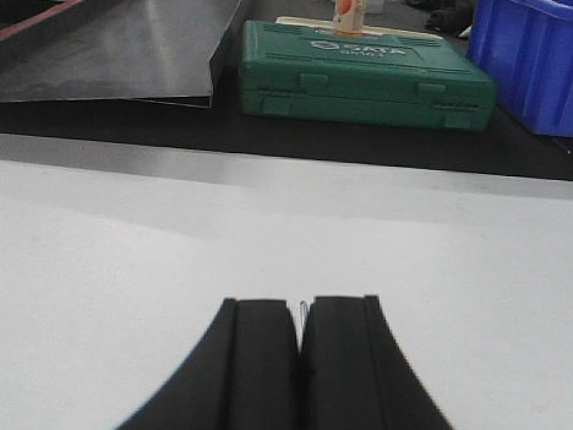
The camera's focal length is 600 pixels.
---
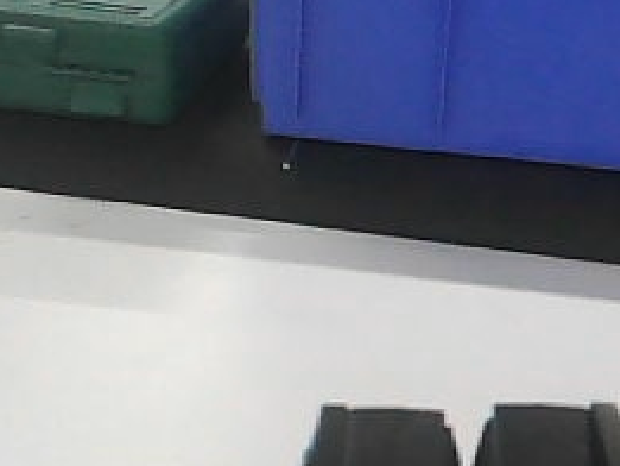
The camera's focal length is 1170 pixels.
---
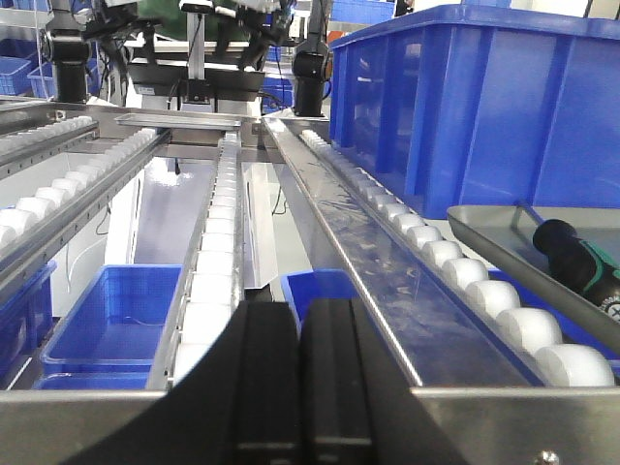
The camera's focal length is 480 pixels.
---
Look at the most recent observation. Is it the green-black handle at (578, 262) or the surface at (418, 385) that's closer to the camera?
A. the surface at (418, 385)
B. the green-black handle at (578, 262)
A
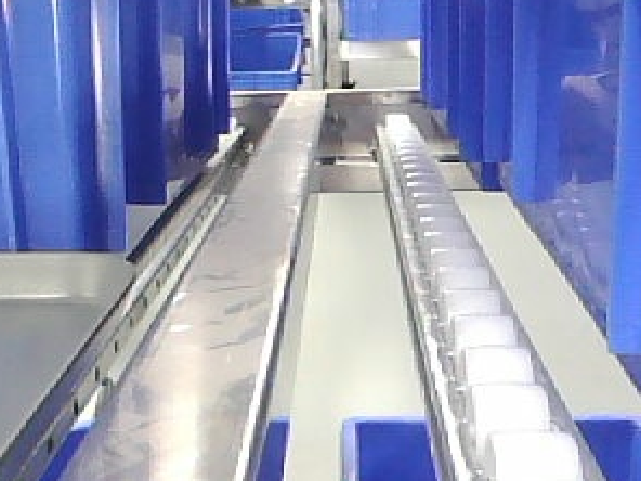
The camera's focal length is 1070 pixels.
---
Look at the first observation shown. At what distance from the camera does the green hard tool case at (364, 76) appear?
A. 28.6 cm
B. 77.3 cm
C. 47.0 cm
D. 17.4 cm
B
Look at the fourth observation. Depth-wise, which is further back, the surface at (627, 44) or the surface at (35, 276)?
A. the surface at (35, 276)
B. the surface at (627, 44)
A
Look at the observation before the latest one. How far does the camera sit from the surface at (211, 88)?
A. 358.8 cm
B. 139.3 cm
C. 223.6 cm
B
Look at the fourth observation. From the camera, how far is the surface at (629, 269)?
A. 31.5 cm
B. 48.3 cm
A
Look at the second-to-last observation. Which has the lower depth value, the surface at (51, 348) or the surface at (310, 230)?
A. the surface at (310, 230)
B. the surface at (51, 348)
A
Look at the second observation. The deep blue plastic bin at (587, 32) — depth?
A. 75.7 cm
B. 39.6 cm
A
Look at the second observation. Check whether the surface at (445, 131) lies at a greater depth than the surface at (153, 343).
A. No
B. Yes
B
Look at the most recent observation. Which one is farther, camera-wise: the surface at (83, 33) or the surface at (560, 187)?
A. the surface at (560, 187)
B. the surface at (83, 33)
A
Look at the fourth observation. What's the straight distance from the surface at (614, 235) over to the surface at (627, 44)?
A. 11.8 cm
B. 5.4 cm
B
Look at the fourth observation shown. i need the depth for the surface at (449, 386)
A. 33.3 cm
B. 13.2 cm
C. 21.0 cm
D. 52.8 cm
A
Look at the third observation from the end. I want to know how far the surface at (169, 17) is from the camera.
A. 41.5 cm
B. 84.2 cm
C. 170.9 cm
B
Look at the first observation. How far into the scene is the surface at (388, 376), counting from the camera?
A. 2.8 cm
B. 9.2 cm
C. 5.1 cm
B
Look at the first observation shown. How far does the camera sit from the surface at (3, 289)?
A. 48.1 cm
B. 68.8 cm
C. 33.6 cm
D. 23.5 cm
A
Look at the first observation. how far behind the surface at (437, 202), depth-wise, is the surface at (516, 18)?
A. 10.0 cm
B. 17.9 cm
B
